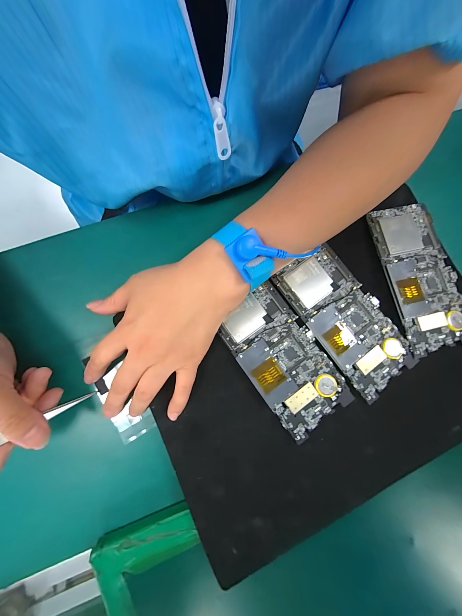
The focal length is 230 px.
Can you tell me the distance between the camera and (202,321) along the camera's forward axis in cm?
18.8

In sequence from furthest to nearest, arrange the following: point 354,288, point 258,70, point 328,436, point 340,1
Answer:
point 354,288
point 328,436
point 258,70
point 340,1

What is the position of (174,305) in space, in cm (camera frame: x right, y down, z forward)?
(-4.5, -0.2, 18.1)

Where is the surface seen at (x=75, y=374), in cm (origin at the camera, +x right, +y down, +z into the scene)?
(-15.2, 6.5, 22.3)

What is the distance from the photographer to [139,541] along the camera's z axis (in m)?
0.20

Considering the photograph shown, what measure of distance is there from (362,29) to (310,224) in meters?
0.12

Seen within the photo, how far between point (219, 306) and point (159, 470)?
172 mm

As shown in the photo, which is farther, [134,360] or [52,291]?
[52,291]

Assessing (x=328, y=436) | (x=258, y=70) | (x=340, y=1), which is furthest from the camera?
(x=328, y=436)

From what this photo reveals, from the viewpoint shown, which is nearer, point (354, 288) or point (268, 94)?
point (268, 94)

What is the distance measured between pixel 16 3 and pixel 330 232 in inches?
8.93

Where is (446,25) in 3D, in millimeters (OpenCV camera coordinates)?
(121, -159, 129)

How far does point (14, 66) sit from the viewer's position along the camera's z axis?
139mm

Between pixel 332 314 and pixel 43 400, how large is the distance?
276mm

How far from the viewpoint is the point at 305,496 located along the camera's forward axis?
7.78 inches

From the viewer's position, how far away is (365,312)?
22.9 centimetres

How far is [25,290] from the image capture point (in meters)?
0.23

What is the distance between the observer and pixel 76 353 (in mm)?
231

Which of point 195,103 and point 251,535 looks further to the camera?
point 251,535

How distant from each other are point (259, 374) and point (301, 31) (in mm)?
256

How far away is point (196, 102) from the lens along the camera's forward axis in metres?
0.14

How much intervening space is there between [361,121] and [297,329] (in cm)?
17.3

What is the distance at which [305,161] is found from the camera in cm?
19.0
